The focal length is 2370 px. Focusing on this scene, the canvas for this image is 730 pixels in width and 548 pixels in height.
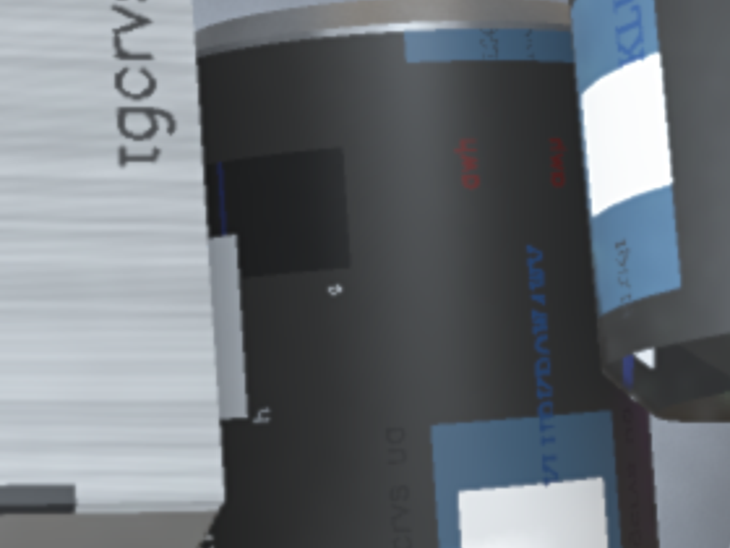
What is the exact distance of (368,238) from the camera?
305mm

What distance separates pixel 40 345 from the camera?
0.262 metres

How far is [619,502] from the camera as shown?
12.40 inches

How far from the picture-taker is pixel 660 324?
0.904 feet

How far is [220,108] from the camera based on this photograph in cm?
31.5

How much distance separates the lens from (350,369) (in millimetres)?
305

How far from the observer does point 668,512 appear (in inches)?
16.05

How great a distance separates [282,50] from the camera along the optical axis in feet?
1.013
